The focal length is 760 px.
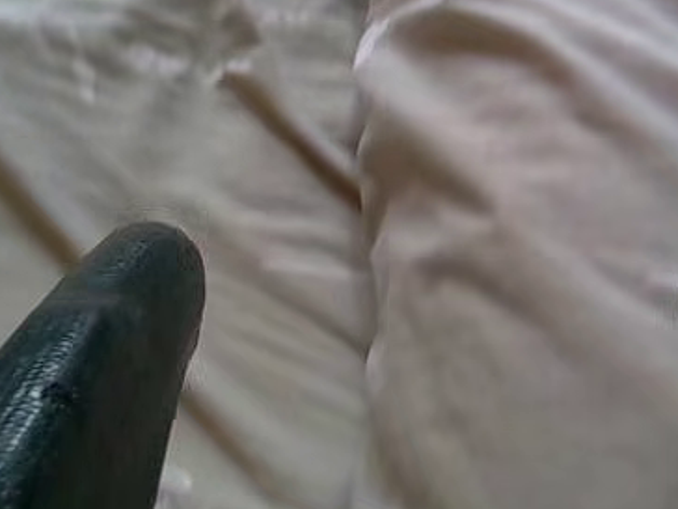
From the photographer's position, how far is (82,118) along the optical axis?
0.332 metres

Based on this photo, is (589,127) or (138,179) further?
(138,179)

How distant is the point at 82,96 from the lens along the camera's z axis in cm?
33.6

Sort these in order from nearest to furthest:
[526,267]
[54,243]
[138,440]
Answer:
[138,440] < [526,267] < [54,243]

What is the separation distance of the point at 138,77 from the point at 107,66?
0.048 ft

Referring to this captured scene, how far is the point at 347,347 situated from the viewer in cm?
29.9

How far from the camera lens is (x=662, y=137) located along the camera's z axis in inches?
8.85

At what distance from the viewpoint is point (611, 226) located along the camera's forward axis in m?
0.212

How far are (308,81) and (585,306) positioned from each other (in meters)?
0.198

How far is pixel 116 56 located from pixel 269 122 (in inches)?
2.98

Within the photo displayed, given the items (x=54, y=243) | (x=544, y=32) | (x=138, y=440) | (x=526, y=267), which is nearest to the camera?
(x=138, y=440)

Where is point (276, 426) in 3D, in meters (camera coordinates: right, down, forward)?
(-0.023, 0.063, 0.279)

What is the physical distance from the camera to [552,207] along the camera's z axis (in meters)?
0.218

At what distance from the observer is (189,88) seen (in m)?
0.348

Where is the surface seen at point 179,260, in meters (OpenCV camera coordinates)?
(-0.020, 0.001, 0.098)

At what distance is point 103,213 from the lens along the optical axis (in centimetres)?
31.4

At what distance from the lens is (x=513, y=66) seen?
0.247 m

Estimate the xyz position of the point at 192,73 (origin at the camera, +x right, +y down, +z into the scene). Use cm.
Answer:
(-6.8, -8.4, 35.2)

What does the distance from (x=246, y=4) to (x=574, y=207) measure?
0.220 meters

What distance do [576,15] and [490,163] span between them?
0.066 metres

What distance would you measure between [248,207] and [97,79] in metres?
0.092

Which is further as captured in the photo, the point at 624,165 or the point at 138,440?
the point at 624,165

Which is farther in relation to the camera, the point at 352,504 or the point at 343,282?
the point at 343,282
